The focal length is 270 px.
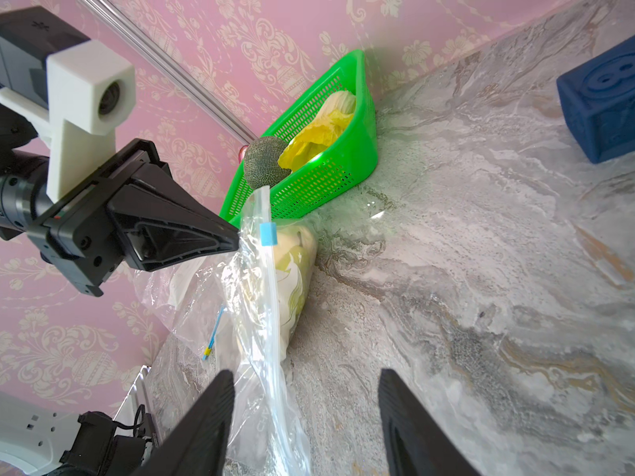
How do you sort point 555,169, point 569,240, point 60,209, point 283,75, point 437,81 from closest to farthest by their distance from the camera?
point 60,209 < point 569,240 < point 555,169 < point 437,81 < point 283,75

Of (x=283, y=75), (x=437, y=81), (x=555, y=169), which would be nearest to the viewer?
(x=555, y=169)

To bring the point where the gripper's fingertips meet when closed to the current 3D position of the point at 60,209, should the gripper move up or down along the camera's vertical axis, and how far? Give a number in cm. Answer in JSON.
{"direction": "up", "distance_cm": 6.5}

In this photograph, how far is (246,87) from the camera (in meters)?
0.722

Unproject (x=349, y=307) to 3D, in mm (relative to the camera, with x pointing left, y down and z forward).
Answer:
(-39, 79, 334)

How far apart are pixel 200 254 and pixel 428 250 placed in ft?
0.759

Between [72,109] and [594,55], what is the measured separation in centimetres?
43.3

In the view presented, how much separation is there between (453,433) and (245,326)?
6.82 inches

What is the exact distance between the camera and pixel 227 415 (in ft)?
0.287

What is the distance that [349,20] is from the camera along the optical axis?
0.464 meters

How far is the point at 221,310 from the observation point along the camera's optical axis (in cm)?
56.1

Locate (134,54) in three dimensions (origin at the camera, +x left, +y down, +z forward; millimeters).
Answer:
(510, -477, 708)

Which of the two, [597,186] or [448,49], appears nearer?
[597,186]

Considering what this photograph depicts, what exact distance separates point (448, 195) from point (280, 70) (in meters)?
0.507

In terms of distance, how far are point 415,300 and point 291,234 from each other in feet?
0.539

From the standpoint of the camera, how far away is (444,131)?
0.367 metres

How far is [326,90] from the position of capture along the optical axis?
1.773 feet

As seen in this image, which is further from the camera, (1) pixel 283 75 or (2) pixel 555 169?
(1) pixel 283 75

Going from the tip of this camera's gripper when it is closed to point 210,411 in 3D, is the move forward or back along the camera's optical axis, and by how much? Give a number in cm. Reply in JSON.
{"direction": "back", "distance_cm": 2.3}

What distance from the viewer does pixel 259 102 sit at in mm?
752

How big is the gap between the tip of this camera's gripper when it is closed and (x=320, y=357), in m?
0.246

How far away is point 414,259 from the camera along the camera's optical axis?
30.4cm

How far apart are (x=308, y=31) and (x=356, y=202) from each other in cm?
34.2

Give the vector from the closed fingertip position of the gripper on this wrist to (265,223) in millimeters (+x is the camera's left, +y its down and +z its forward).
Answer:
(29, -58, 77)

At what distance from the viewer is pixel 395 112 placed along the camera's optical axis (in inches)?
18.62

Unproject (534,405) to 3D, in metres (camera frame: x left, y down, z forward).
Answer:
(-0.144, 0.104, 0.187)

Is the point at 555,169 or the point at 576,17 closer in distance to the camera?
the point at 555,169
